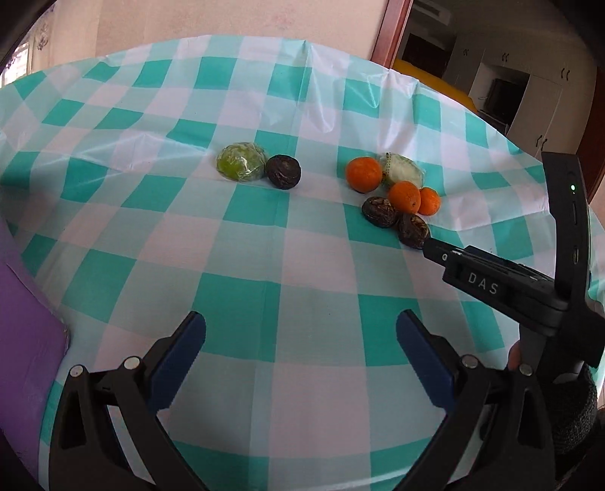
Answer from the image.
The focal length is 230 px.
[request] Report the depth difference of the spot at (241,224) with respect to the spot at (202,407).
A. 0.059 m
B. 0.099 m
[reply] B
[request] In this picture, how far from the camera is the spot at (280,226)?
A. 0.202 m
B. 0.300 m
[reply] A
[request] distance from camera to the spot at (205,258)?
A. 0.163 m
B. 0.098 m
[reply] A
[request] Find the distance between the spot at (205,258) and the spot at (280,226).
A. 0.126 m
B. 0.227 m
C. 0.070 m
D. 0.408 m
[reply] C
